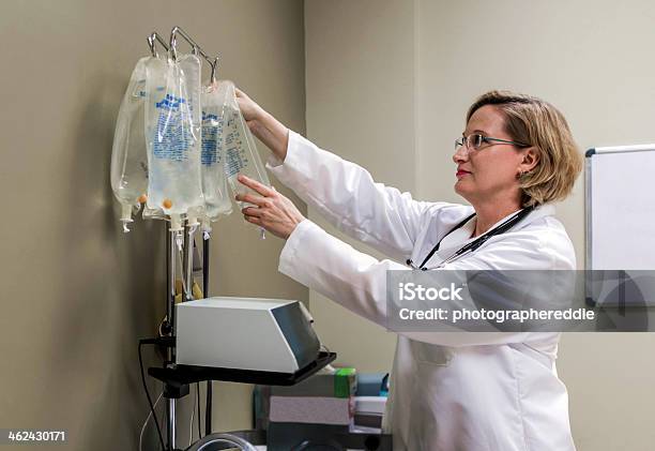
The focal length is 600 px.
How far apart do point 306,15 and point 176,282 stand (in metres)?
1.65

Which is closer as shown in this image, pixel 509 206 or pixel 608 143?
pixel 509 206

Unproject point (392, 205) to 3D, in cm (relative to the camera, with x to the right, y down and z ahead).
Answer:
(19, -6, 177)

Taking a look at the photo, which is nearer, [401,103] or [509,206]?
[509,206]

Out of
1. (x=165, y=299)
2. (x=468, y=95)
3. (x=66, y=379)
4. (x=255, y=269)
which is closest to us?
(x=66, y=379)

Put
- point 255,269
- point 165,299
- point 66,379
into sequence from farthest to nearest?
point 255,269 > point 165,299 > point 66,379

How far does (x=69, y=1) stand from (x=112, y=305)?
0.61 m

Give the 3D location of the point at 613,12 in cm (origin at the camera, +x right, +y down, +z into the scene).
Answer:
(112, -84, 236)

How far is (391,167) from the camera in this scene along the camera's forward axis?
255 cm

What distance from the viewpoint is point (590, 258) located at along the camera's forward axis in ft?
7.77

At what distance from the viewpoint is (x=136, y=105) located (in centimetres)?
121

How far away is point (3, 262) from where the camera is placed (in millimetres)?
985

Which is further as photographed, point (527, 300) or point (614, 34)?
point (614, 34)

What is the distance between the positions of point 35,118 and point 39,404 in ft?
1.65

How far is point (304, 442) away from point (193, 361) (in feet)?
0.89

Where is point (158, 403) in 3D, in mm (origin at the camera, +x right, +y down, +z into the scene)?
(-404, 426, 1441)

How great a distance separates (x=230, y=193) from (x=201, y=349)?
55 centimetres

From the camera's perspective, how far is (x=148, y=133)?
1.13 meters

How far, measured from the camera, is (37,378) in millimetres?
1062

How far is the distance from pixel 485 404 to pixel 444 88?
5.23 feet

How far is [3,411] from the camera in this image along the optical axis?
0.99 meters

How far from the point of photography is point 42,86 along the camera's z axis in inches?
42.3

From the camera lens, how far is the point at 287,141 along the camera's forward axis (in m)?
1.58
